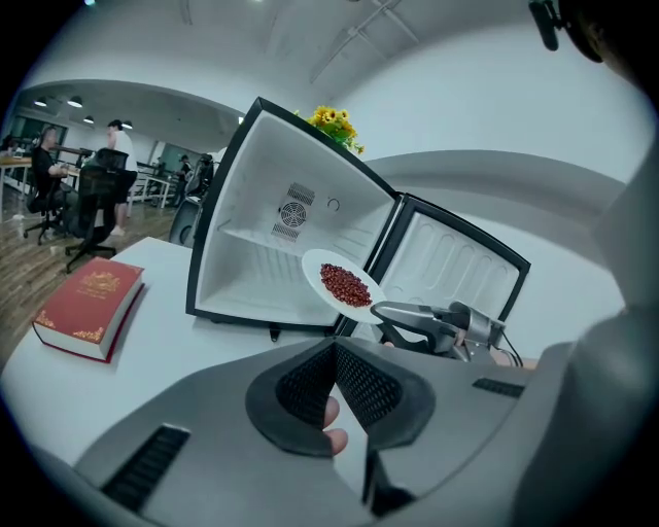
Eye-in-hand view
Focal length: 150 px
distance from camera to the spot at 363,375 (centimeters) = 7.4
range the spot at 304,354 to the fridge @ 257,206 (centimeters) = 47.3
the spot at 304,354-to-spot at 359,132 depth gap (centimeters) = 78.0
